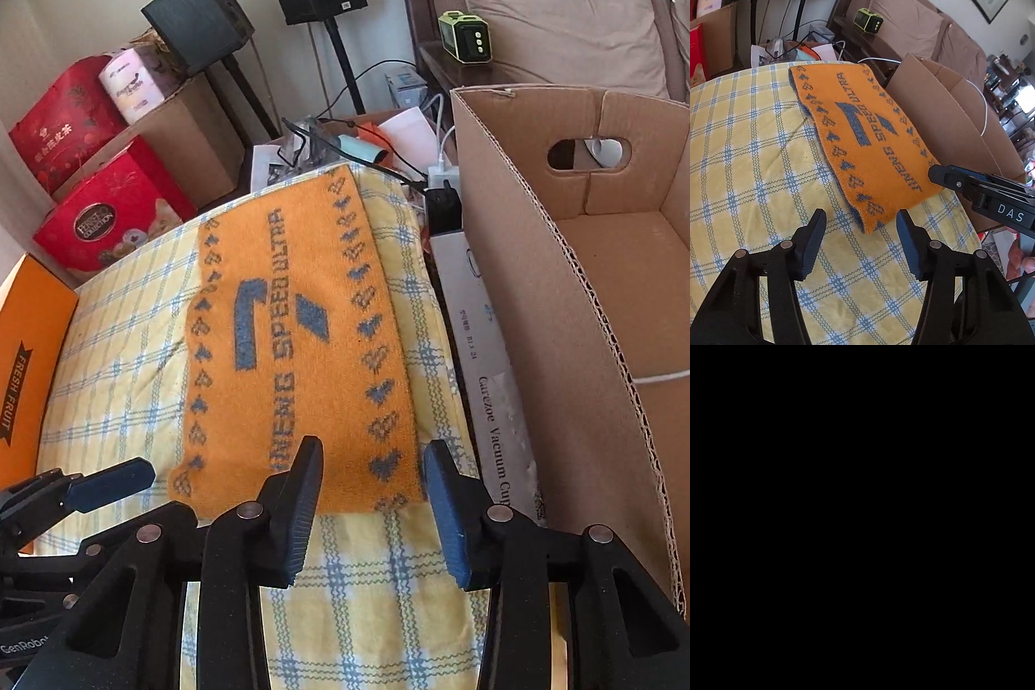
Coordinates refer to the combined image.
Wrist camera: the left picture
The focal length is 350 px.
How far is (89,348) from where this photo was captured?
265mm

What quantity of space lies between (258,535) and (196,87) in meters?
0.821

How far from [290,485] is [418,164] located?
0.593 metres

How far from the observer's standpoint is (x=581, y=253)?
0.248 meters

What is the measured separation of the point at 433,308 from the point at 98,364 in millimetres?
275

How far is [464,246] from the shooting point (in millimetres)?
291

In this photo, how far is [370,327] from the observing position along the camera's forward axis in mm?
163

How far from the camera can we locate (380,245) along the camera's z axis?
203 millimetres

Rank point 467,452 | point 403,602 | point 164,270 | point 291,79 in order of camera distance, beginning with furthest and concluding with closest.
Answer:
1. point 291,79
2. point 164,270
3. point 467,452
4. point 403,602

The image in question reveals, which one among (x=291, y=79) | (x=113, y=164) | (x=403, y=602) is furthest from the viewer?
(x=291, y=79)

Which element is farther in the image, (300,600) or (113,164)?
(113,164)

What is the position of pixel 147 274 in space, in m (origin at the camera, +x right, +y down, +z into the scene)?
(-0.188, -0.068, 0.283)

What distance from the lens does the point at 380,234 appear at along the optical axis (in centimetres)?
20.9

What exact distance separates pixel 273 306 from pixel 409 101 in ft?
2.280

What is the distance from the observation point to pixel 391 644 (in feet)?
0.322

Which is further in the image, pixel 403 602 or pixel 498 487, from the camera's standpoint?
pixel 498 487

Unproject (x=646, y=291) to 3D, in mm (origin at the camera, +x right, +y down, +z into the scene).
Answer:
(259, -50, 211)

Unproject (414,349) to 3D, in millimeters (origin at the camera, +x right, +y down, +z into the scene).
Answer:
(34, 2, 164)

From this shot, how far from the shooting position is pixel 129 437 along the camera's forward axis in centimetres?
19.4

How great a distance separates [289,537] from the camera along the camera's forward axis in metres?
0.071

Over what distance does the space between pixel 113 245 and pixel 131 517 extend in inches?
25.18

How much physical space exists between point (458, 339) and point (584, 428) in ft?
0.513

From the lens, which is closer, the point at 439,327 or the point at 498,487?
the point at 439,327
